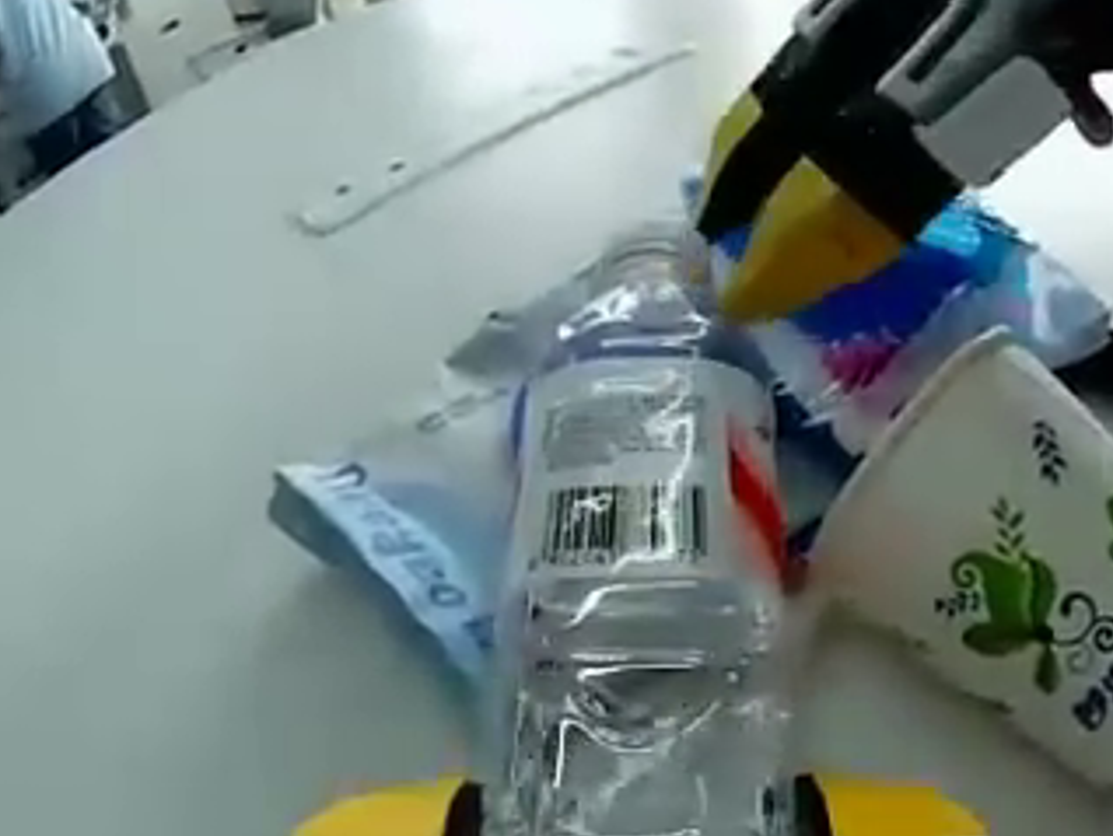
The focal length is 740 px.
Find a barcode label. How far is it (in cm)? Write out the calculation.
Position in the image: (593, 522)
Edges: (544, 524), (705, 524)
Size in pixels = 705 - 544 = 161 px
Actual size: about 2.8 cm
Distance = focal length * actual size / size in pixels = 740 * 2.8 / 161 = 12.9 cm
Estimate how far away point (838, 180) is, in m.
0.14
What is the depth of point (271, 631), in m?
0.20
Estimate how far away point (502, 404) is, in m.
0.23
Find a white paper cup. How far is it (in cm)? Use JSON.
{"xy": [999, 529], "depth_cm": 12.1}
